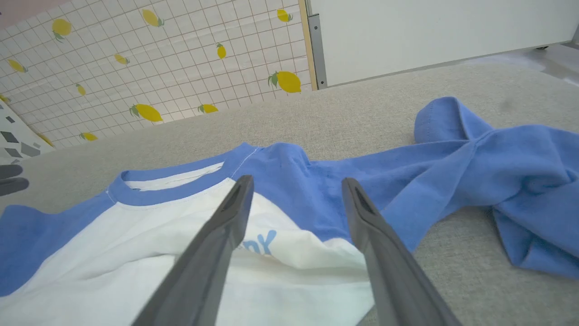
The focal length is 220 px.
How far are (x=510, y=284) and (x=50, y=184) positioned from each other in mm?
481

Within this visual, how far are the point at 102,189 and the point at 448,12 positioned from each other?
1190mm

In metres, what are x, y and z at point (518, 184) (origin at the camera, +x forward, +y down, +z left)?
(0.121, 0.012, -0.129)

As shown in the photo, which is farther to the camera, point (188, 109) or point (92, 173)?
point (188, 109)

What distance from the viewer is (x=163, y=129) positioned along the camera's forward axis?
359 mm

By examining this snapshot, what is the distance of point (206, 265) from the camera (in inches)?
2.52

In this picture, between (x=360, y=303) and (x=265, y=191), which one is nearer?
(x=360, y=303)

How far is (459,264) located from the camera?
0.125 metres

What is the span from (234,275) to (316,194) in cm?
7.8

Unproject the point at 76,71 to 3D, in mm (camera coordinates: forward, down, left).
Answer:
(793, -340, 796)

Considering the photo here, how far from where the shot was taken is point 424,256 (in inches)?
5.19

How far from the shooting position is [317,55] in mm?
921

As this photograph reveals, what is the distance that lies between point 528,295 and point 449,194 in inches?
2.56

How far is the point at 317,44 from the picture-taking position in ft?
2.924

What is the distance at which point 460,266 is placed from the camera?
0.124 m

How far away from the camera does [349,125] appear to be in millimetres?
250

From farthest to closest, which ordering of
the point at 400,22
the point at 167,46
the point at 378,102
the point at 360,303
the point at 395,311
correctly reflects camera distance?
the point at 400,22 → the point at 167,46 → the point at 378,102 → the point at 360,303 → the point at 395,311
